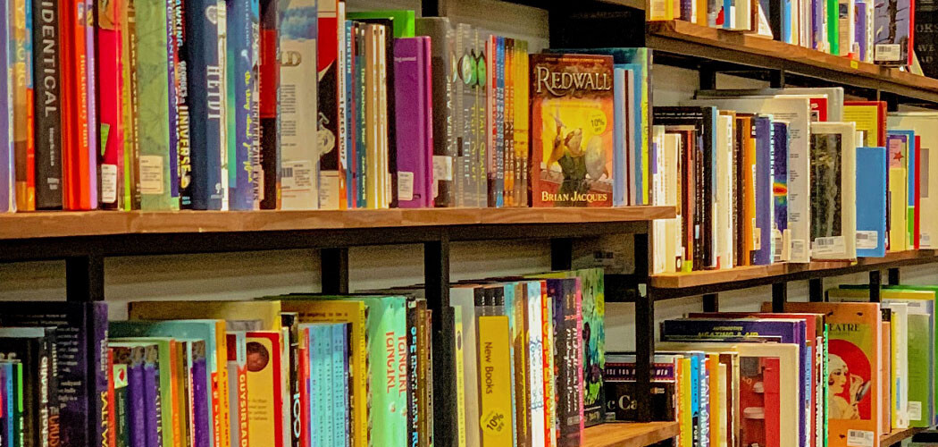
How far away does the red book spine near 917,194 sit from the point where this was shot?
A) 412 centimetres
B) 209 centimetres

A

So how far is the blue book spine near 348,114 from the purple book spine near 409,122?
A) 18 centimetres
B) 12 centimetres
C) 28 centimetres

B

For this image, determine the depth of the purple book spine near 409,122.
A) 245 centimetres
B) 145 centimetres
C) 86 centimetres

A

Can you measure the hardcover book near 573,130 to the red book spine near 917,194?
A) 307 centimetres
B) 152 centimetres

B

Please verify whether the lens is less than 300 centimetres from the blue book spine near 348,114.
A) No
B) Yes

B

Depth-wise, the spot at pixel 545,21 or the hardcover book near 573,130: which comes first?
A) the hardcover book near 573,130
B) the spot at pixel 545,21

A

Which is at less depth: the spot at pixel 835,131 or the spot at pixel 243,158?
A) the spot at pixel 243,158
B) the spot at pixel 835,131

A

